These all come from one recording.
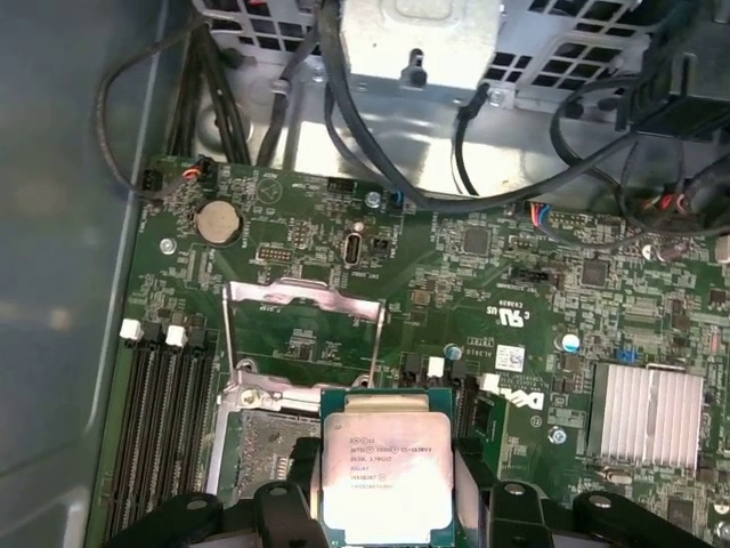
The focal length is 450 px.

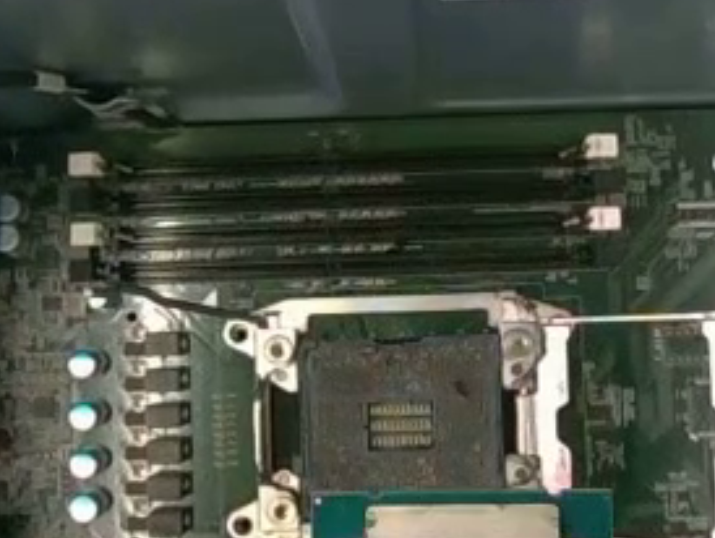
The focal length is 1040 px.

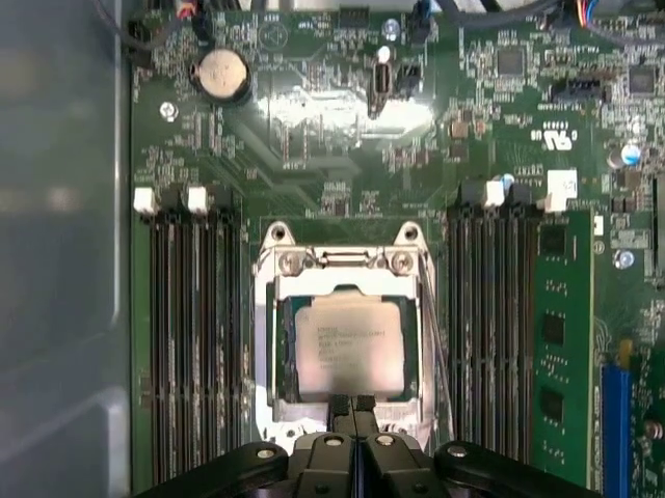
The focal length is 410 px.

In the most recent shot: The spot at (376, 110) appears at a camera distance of 6.9 inches.
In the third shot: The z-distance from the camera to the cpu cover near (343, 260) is 6.7 inches.
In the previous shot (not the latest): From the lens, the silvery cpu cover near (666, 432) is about 11.8 inches away.
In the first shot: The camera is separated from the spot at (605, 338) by 8.4 inches.
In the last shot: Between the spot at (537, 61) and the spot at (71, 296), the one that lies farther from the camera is the spot at (537, 61).
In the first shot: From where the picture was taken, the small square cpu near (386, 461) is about 5.9 inches away.
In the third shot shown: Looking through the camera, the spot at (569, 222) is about 5.9 inches away.
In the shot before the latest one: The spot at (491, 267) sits 12.0 inches from the camera.
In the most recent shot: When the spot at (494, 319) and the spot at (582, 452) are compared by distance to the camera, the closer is the spot at (582, 452).
